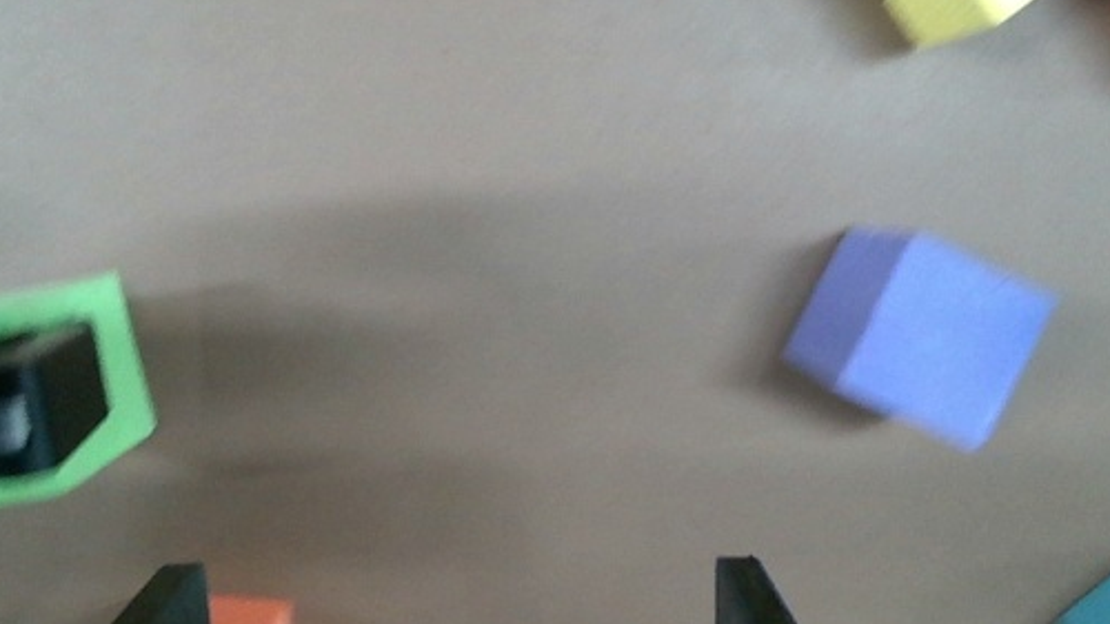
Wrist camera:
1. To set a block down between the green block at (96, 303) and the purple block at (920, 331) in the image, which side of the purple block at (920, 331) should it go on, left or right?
left
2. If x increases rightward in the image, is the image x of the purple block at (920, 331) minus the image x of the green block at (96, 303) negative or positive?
positive
